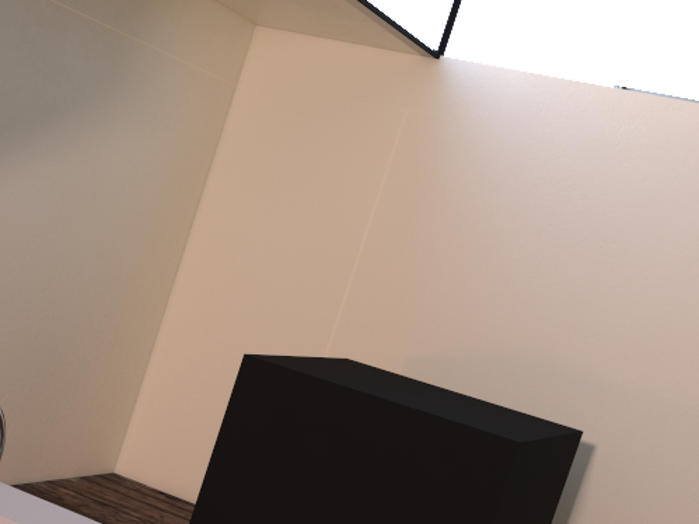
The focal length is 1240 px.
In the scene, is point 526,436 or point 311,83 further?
point 311,83

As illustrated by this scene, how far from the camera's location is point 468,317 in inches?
180

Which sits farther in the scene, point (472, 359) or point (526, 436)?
point (472, 359)

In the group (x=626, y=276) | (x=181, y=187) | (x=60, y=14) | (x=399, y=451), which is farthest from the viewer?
(x=181, y=187)

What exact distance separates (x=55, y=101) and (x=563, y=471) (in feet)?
6.67

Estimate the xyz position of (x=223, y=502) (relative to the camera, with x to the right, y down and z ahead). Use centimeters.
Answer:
(-37, 71, 364)

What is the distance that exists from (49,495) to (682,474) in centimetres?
223

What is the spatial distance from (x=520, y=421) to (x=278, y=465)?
0.79 metres

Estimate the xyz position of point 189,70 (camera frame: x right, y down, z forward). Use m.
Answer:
(-0.61, -0.72, 4.70)

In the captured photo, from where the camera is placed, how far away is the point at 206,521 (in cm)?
365

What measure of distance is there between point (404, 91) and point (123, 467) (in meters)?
1.90

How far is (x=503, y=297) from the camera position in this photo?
14.8 ft

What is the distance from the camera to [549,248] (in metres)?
4.47

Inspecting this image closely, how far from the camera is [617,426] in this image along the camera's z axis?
4.33 metres

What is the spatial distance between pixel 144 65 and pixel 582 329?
1.81 m

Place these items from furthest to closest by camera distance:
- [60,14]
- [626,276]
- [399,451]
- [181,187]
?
[181,187] > [626,276] > [60,14] > [399,451]

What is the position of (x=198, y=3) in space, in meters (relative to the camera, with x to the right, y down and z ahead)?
(-0.56, -0.96, 4.63)

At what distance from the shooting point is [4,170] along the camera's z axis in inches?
154

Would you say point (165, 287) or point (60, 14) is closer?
point (60, 14)

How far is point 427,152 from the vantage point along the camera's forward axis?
4696 mm

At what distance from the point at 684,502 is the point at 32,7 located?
2673 millimetres

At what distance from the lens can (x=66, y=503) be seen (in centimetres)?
440

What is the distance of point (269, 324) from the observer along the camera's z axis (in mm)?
4863
